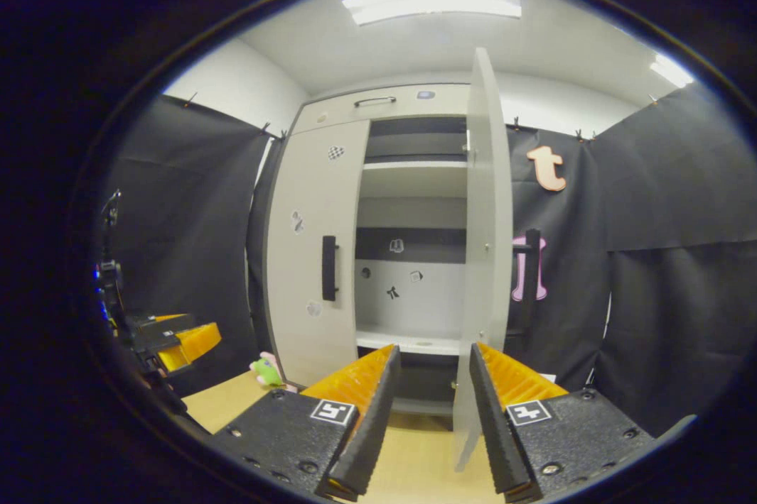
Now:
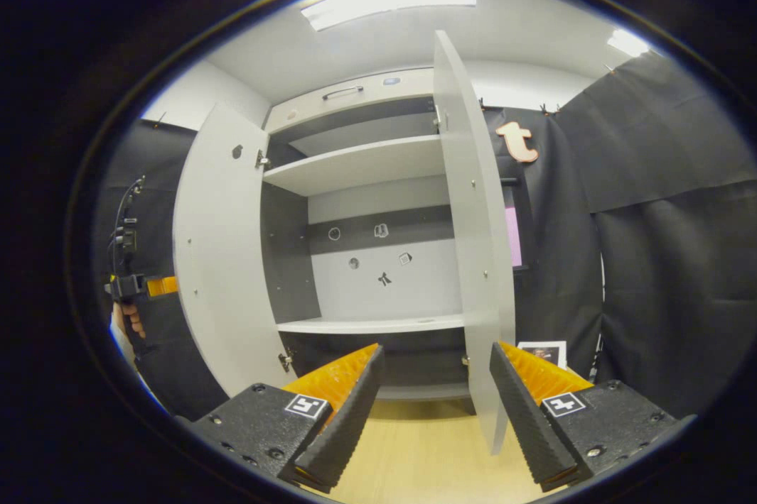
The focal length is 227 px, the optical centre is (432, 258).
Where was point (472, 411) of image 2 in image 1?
[450, 428]
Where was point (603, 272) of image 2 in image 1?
[609, 311]
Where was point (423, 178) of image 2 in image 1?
[446, 199]
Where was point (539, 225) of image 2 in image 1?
[554, 256]
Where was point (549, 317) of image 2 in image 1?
[547, 347]
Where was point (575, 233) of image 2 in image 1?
[588, 268]
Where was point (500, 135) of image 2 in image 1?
[531, 160]
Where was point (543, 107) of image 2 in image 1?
[579, 133]
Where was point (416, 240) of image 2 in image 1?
[429, 261]
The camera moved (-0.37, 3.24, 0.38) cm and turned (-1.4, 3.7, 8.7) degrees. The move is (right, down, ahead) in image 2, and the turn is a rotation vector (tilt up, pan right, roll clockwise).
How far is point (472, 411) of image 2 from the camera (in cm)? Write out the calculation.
Same point in image 1: (450, 428)
Lens distortion: too large to triangulate
Estimated depth ≈ 29.1 cm
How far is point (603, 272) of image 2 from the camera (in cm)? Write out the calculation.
Same point in image 1: (609, 311)
Lens distortion: too large to triangulate
Estimated depth ≈ 49.8 cm
